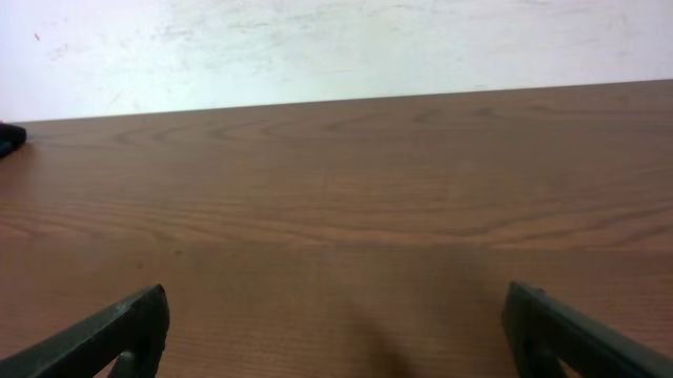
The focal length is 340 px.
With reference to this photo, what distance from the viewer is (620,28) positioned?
1.575ft

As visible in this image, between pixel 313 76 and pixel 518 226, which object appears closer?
pixel 518 226

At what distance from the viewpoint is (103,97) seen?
0.696 meters

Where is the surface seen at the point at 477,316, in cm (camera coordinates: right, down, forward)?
(10.6, 9.5, 24.8)

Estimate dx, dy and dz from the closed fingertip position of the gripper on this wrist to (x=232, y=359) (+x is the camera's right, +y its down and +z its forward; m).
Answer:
(-0.073, 0.091, 0.153)

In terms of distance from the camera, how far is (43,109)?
74.2cm

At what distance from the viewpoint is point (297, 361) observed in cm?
24.0

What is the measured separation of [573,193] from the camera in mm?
336

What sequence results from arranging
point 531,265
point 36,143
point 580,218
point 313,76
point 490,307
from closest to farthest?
point 490,307, point 531,265, point 580,218, point 313,76, point 36,143

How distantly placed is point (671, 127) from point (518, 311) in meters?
0.487

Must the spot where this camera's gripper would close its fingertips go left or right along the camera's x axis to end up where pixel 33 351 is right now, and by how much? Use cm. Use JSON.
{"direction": "left", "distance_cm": 5.6}

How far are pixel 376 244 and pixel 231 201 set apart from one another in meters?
0.187

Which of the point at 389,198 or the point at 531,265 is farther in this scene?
the point at 389,198

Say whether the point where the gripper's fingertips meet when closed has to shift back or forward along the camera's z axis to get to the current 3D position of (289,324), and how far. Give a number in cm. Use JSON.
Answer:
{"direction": "forward", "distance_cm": 16.9}

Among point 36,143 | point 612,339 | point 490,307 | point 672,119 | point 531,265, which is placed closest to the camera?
point 612,339

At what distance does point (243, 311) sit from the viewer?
0.919ft

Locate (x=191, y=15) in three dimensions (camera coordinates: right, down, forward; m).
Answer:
(-0.238, -0.290, 0.569)

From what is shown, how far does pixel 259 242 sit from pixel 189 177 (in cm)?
18.2

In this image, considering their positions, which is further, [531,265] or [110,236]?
[110,236]

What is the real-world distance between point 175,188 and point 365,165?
0.822 feet

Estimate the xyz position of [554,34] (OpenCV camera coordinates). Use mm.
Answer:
(326, -226, 497)

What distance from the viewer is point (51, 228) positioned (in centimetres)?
41.3

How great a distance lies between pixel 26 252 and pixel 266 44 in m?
0.440

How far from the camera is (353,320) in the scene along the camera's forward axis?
25.9 centimetres

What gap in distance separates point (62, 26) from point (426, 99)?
0.669 m

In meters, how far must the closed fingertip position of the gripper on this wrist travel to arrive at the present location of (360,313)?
0.181

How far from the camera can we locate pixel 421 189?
37.5 cm
